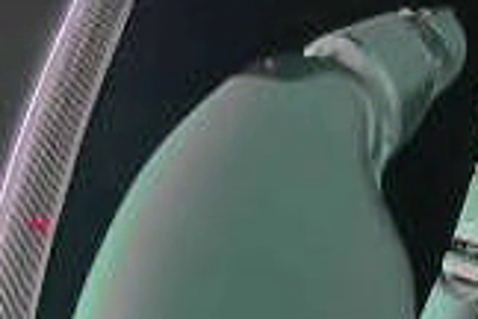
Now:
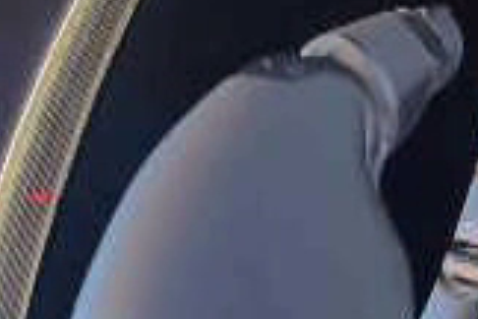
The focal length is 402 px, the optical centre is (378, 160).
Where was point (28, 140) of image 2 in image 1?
[24, 167]
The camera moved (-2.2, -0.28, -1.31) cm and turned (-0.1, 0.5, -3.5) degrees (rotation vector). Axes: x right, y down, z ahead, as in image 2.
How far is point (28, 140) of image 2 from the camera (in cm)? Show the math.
Same point in image 1: (24, 167)
Lens distortion: too large to triangulate
Estimated depth ≈ 105.2 cm
